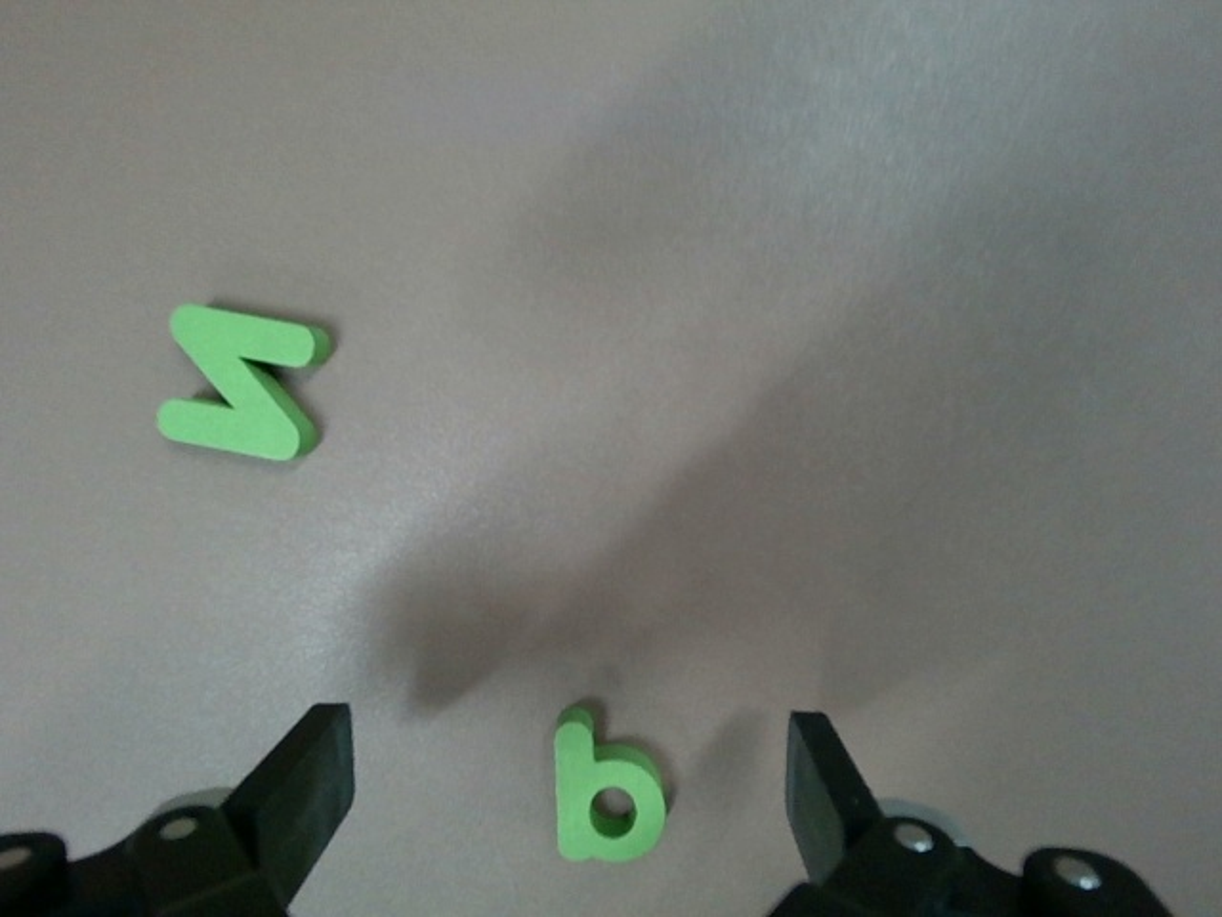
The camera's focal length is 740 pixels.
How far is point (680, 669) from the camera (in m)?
0.169
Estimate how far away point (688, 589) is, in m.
0.168
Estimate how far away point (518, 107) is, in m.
0.160
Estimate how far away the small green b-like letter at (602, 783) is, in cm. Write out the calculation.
Real size ≈ 2.3 cm
Endpoints: (555, 785), (660, 781)
Size in the image = √((660 − 555)² + (785 − 781)²) = 105 px
Distance = focal length × real size ÷ size in the image = 740 × 2.3 ÷ 105 = 16.2 cm
